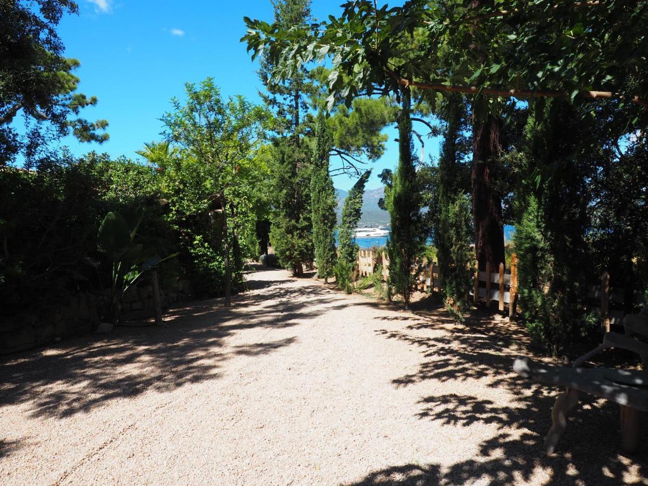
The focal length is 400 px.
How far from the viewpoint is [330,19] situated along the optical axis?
11.0 feet

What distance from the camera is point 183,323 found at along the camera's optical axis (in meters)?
7.63

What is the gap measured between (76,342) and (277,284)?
7.66 meters

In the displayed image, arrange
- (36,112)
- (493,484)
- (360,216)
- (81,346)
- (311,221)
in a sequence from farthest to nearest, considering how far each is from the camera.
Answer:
(311,221)
(360,216)
(36,112)
(81,346)
(493,484)

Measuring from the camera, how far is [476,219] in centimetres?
851

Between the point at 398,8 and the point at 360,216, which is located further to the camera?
the point at 360,216

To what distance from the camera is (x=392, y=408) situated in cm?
374

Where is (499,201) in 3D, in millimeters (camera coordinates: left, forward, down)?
(-3773, 8562, -890)

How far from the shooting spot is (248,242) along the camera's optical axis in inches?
443

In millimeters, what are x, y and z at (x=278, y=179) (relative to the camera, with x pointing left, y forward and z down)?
(1961, 17297, -2783)

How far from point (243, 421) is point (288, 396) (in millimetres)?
620

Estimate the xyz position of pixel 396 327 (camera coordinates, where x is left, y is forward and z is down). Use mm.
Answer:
(-1230, 6785, 1442)

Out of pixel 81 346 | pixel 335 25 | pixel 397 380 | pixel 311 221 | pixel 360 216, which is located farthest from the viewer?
pixel 311 221

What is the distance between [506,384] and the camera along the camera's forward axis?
13.8ft

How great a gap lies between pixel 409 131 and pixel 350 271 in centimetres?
580

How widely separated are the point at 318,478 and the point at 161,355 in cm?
362

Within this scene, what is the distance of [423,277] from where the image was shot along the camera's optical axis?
10398 millimetres

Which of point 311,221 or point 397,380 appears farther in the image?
point 311,221

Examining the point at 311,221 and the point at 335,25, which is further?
the point at 311,221

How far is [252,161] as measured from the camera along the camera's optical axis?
1573 cm

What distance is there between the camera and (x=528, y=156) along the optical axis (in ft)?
16.5

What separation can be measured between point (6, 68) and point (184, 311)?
18.3 ft

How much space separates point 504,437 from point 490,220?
5.98m
